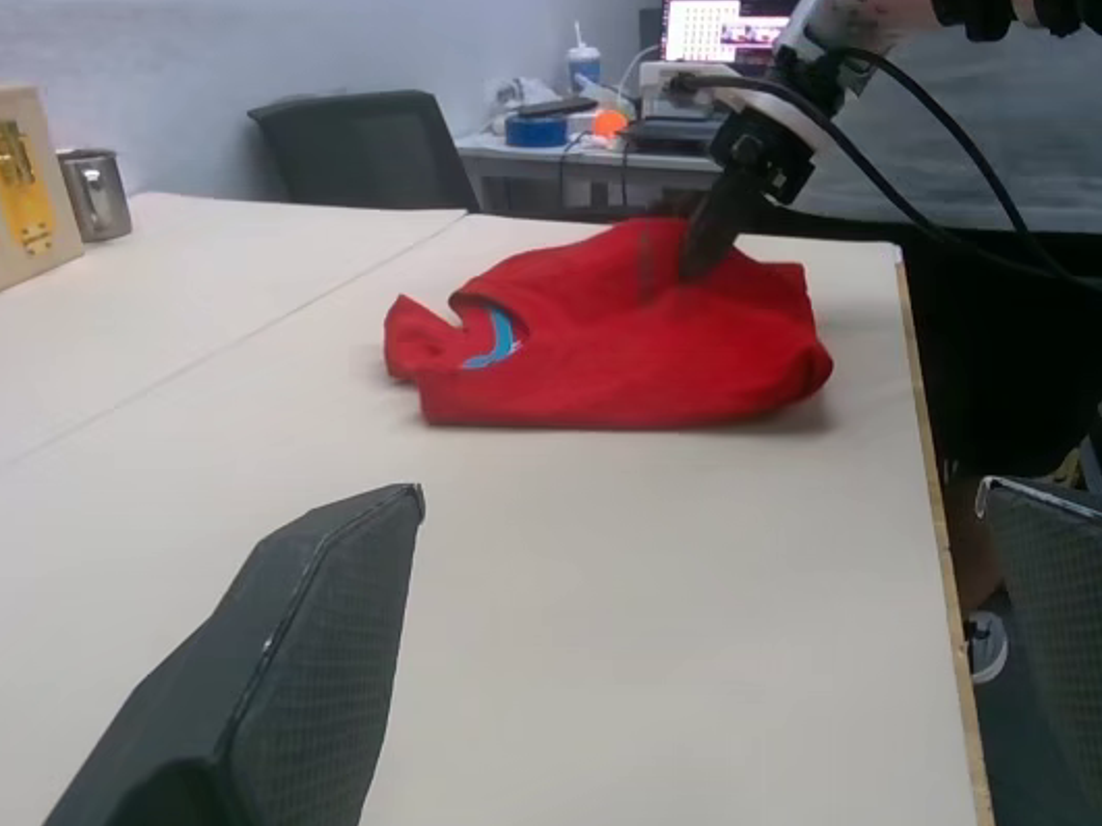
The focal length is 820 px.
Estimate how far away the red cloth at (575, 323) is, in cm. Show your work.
Real size ≈ 24.0 cm
Endpoints: (387, 323), (812, 323)
Apparent size = 812 - 387 = 425 px
Distance from the camera = focal length * real size / apparent size = 820 * 24.0 / 425 = 46.3 cm
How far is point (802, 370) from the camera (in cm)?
39.2
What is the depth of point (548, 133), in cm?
121.8
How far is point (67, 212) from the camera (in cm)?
59.6
